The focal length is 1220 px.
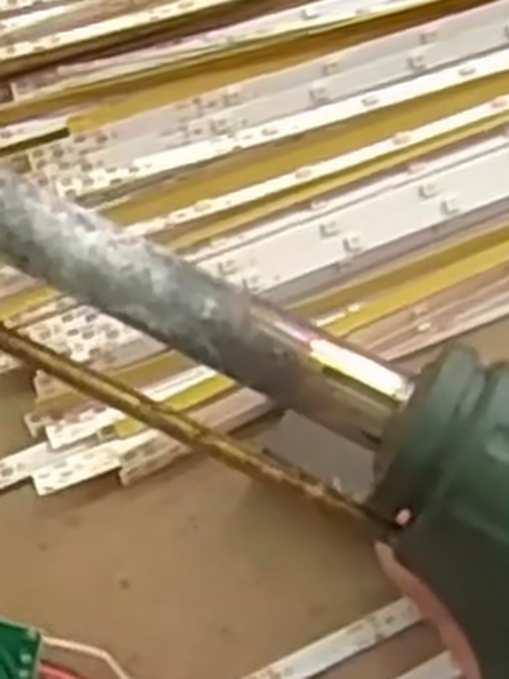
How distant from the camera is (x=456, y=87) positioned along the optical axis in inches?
11.64

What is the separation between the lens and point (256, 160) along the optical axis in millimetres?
289

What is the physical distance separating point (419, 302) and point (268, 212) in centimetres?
4.1

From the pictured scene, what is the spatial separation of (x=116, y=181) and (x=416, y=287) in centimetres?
7.4

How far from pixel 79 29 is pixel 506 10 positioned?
10.5 centimetres

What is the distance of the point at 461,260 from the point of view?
0.954ft

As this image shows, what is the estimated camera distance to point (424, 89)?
295 mm

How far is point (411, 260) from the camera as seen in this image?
0.290 meters

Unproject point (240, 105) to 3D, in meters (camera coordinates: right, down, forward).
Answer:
(-0.003, -0.057, 0.296)

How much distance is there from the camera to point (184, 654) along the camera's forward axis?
0.271 meters

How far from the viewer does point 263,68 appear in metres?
0.300

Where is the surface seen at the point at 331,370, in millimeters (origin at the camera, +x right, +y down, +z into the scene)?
(11, 4, 174)

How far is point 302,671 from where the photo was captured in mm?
269

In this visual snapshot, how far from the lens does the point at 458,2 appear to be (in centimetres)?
30.7

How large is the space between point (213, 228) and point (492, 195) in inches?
2.60

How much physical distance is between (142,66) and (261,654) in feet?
0.469

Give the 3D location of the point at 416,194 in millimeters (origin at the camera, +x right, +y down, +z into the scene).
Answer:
(38, -34, 290)
